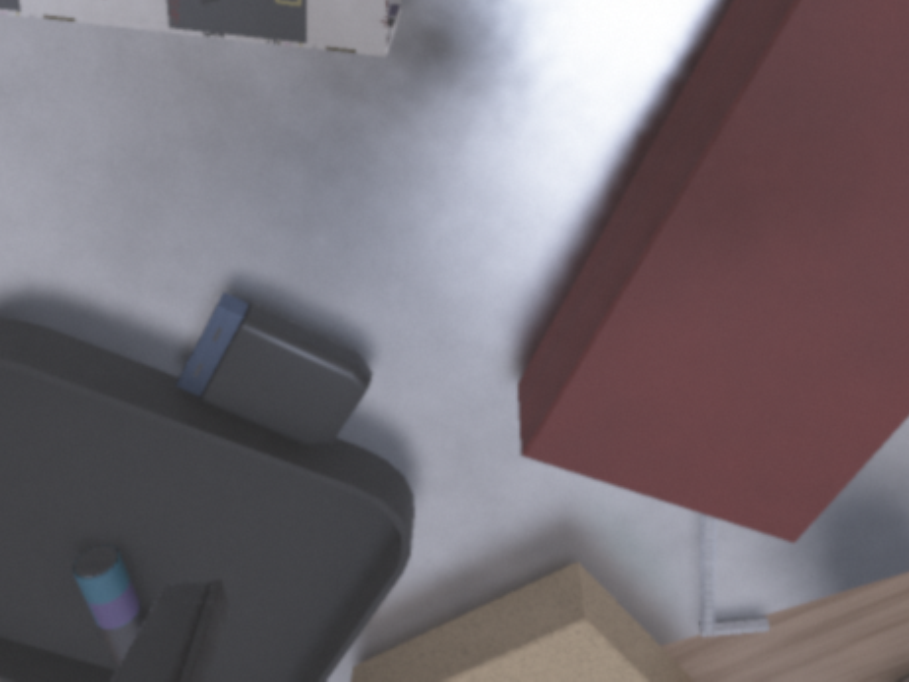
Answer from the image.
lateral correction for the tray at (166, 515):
left
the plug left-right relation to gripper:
left
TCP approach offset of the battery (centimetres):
9.9
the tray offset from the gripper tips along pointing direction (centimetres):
11.2
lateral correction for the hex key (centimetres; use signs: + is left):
-5.9
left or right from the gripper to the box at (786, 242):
right
